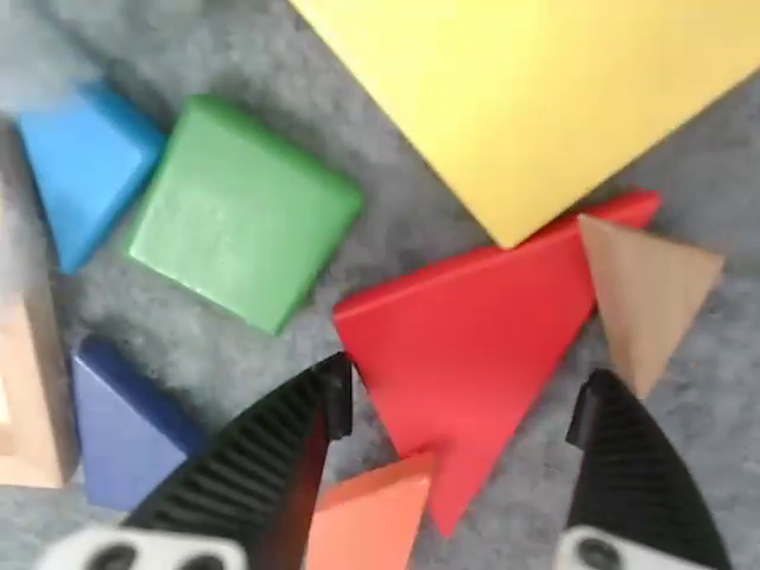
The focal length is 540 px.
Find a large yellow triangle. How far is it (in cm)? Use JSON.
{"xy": [534, 84], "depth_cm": 9.9}
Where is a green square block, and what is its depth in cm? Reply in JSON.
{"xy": [242, 227], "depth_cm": 10.6}
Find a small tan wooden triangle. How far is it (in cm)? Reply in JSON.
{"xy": [647, 290], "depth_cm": 10.2}
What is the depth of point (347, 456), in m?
0.142
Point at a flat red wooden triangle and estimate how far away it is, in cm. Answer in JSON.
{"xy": [475, 344], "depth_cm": 12.1}
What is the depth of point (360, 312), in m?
0.118
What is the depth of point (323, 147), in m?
0.107
